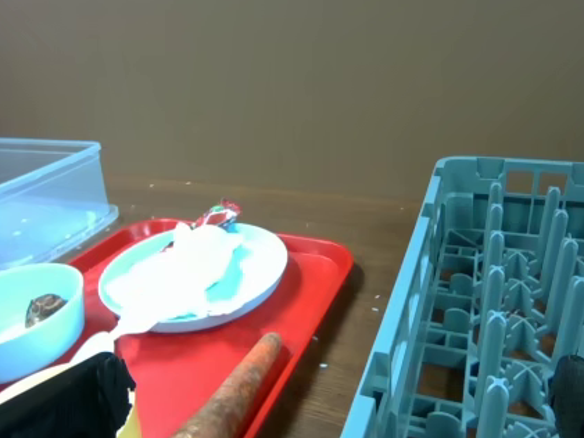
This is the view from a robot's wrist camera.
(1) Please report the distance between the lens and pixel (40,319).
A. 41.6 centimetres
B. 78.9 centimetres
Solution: A.
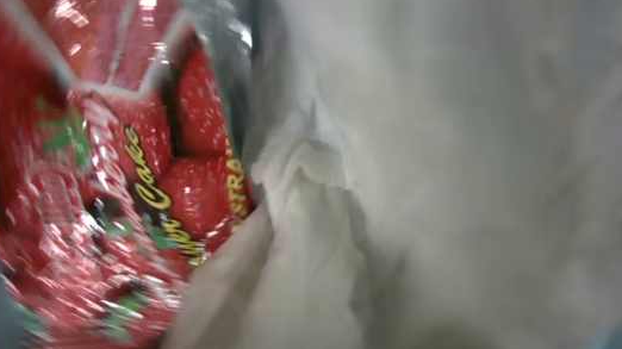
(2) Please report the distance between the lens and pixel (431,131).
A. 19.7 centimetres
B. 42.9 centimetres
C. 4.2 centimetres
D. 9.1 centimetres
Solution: D.
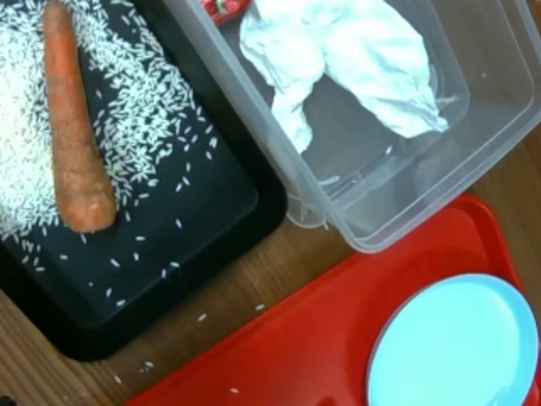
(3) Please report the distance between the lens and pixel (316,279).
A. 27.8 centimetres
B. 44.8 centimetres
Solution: B.
